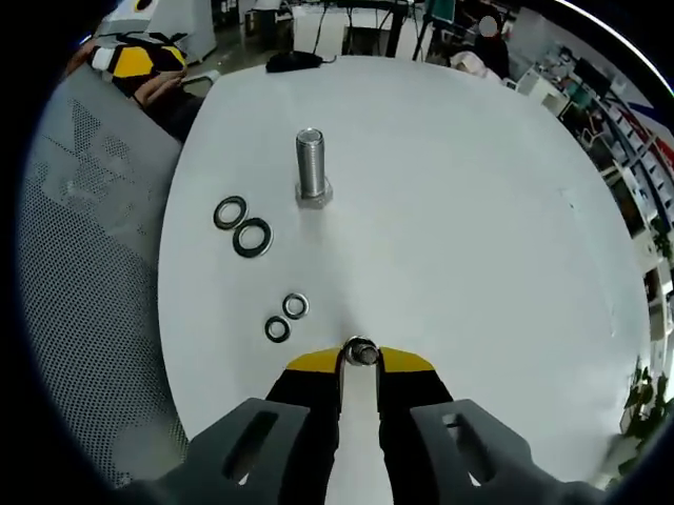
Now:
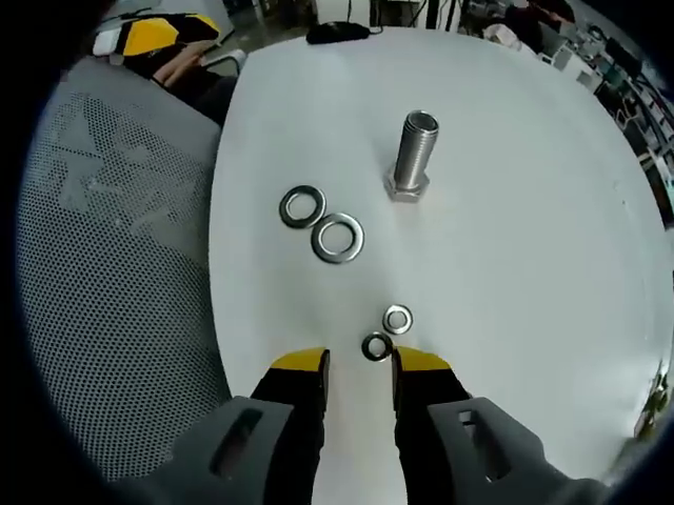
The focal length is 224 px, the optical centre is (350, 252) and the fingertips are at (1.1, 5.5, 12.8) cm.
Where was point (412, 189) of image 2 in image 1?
[316, 196]
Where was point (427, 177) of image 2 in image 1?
[329, 185]
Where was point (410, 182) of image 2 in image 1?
[313, 190]
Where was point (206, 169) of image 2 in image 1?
[165, 181]
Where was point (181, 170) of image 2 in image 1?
[145, 179]
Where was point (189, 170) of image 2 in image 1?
[151, 180]
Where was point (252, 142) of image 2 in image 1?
[203, 160]
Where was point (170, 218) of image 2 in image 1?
[131, 220]
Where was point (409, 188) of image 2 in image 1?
[313, 195]
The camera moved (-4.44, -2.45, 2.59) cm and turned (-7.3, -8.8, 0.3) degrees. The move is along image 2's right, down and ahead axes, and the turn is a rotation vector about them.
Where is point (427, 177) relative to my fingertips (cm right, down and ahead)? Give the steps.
Match in image 1: (329, 185)
Lens distortion: too large to triangulate
Depth: about 15.0 cm
Right of the camera: about 5.6 cm
Down from the camera: about -5.5 cm
From the fingertips = (right, down, depth) - fingertips = (5.6, -5.5, 15.0) - (1.1, 5.5, 12.8) = (4.5, -11.0, 2.2) cm
Between the fingers? no
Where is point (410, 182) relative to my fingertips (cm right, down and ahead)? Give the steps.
Match in image 1: (313, 190)
Lens distortion: too large to triangulate
Depth: about 14.3 cm
Right of the camera: about 4.1 cm
Down from the camera: about -4.7 cm
From the fingertips = (right, down, depth) - fingertips = (4.1, -4.7, 14.3) - (1.1, 5.5, 12.8) = (3.0, -10.2, 1.5) cm
Between the fingers? no
